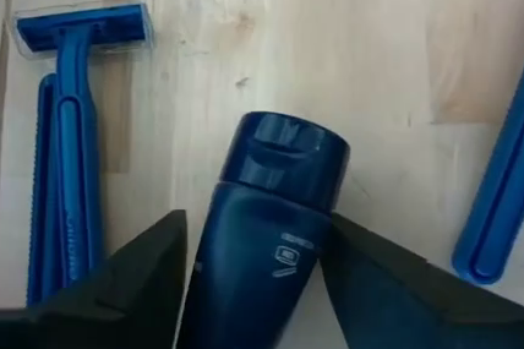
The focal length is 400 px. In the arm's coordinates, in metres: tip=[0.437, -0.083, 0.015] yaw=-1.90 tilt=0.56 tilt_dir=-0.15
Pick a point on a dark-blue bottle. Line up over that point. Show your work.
Dark-blue bottle: pixel (269, 197)
Where the gripper would land: (254, 228)
Offset right in the image: about 0.004 m
Offset up in the image: about 0.006 m
Image right, in the arm's axes = (cos(yaw), sin(yaw)) = (cos(-1.90), sin(-1.90)) = (-0.323, -0.946)
Image up, in the arm's axes = (-sin(yaw), cos(yaw)) = (0.946, -0.323)
Move = offset right * image right + offset up * image up = 0.004 * (-0.323, -0.946) + 0.006 * (0.946, -0.323) = (0.004, -0.006) m
Target = tip + move = (0.437, -0.083) + (0.004, -0.006) = (0.441, -0.089) m
Distance to move = sqrt(0.004^2 + (-0.006)^2) = 0.007 m
Already lined up (within 0.02 m)? 0.007 < 0.02, so yes
